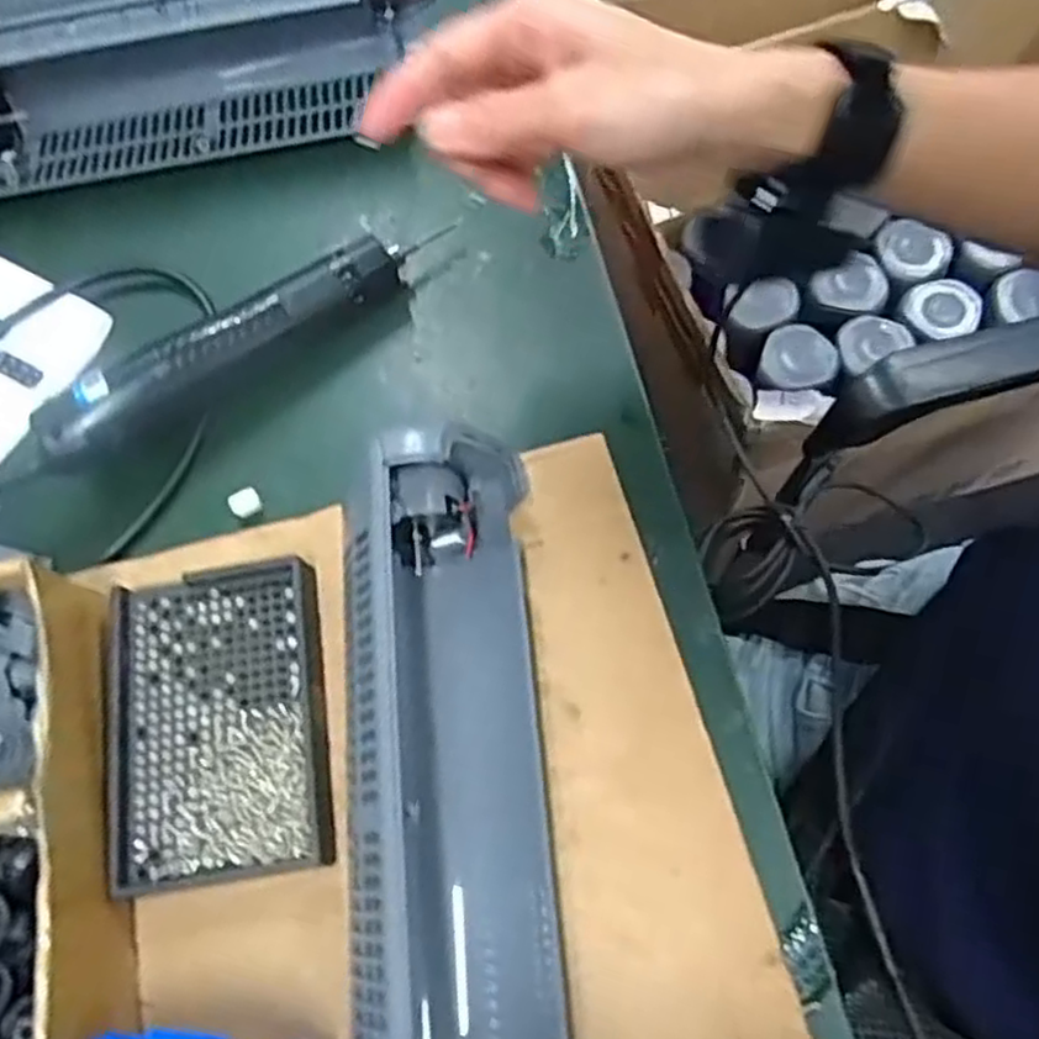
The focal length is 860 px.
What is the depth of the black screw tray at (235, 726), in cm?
38.8
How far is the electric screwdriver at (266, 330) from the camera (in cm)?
45.2
